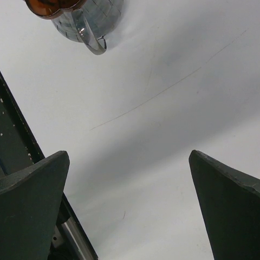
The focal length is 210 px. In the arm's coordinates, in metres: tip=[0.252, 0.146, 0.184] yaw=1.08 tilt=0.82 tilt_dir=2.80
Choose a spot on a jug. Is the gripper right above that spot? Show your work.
Jug: pixel (92, 24)
Spot straight below the gripper: (148, 132)
Error right in the image ~ -0.065 m
Error up in the image ~ 0.141 m
Image right, in the arm's axes = (cos(yaw), sin(yaw)) = (cos(1.08), sin(1.08)) = (0.471, 0.882)
Image up, in the arm's axes = (-sin(yaw), cos(yaw)) = (-0.882, 0.471)
Move = error right * image right + error up * image up = -0.065 * (0.471, 0.882) + 0.141 * (-0.882, 0.471) = (-0.155, 0.009) m
Target = tip + move = (0.252, 0.146) + (-0.155, 0.009) = (0.097, 0.155) m
Distance to move = sqrt((-0.155)**2 + 0.009**2) = 0.155 m
Lined up (within 0.02 m)? 0.155 >= 0.02, so no
